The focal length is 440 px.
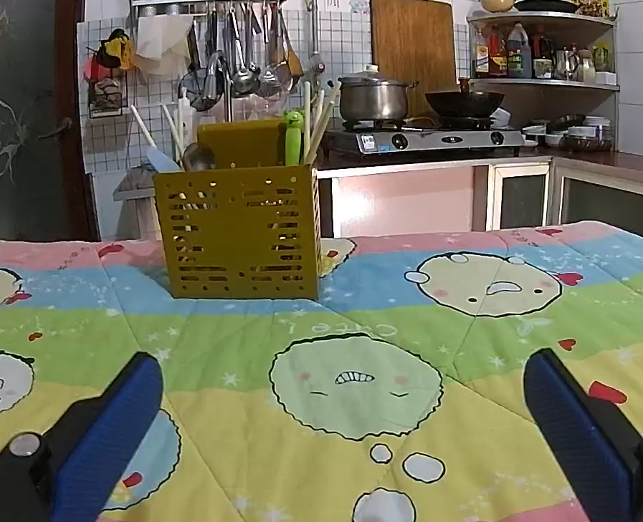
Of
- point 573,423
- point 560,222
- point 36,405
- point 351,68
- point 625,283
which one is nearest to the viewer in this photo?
point 573,423

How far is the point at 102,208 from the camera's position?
1.597 meters

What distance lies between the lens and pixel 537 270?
0.420m

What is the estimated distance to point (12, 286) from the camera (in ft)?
1.448

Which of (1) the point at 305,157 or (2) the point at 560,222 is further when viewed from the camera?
(2) the point at 560,222

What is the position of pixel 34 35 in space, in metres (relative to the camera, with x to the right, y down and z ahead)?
(-1.145, -0.847, 1.291)

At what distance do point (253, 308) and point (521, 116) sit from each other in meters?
2.123

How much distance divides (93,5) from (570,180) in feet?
6.426

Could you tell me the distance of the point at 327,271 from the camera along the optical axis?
478 millimetres

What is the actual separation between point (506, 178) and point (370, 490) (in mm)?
1492

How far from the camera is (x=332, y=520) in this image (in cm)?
18.1

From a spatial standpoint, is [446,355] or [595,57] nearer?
[446,355]

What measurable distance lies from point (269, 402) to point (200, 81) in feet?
5.012

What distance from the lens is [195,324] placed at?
1.227 ft

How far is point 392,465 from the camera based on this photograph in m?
0.213

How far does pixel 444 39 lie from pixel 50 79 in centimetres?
173.6

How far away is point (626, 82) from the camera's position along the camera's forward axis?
1.585 metres

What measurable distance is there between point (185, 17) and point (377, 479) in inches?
63.29

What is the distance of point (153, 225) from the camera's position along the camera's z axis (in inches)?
49.81

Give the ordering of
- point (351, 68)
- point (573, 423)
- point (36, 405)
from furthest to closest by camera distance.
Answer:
1. point (351, 68)
2. point (36, 405)
3. point (573, 423)

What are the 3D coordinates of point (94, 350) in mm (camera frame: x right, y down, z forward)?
(-188, 77, 329)

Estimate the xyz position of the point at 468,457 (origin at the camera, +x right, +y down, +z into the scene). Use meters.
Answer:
(0.077, 0.107, 0.211)

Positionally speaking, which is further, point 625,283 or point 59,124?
point 59,124
